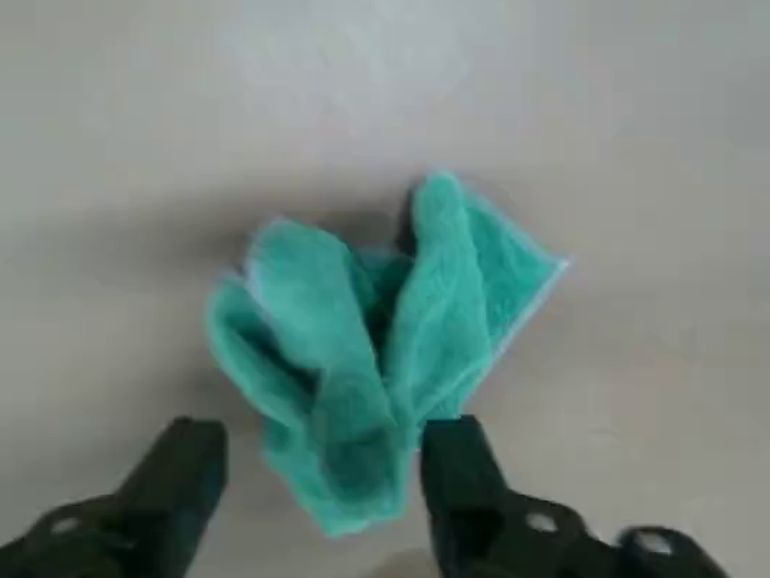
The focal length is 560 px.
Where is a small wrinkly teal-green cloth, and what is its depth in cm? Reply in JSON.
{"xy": [349, 345], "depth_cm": 18.7}
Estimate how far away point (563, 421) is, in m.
0.254
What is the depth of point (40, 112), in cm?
21.2
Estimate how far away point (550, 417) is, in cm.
25.3
